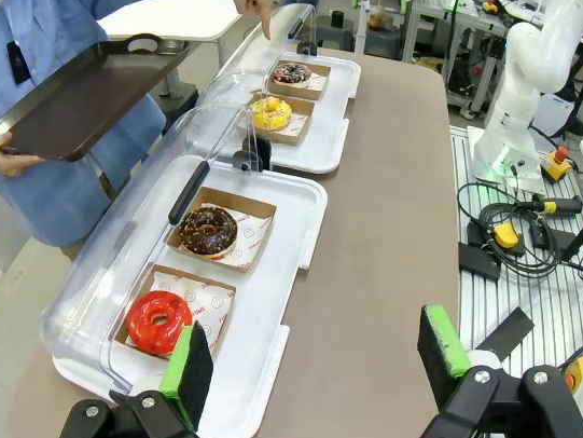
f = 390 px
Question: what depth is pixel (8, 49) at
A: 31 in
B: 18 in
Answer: B

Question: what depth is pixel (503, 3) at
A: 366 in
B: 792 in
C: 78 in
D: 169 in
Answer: C

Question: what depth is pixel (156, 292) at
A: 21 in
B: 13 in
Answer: A

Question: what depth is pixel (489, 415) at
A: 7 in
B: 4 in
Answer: B

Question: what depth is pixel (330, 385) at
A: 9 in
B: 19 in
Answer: B

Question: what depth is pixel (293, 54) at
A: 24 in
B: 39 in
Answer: B

